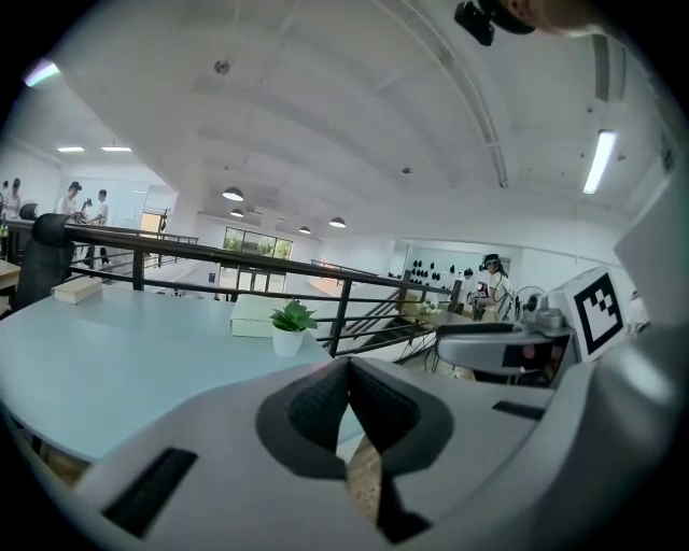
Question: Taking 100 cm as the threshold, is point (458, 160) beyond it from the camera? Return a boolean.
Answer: True

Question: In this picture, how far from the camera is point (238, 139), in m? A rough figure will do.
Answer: Around 2.80 m.

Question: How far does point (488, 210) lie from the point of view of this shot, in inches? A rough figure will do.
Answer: Somewhere near 100 in.

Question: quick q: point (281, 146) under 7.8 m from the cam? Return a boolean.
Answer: True

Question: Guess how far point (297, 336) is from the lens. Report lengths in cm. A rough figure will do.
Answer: Estimated at 44 cm.

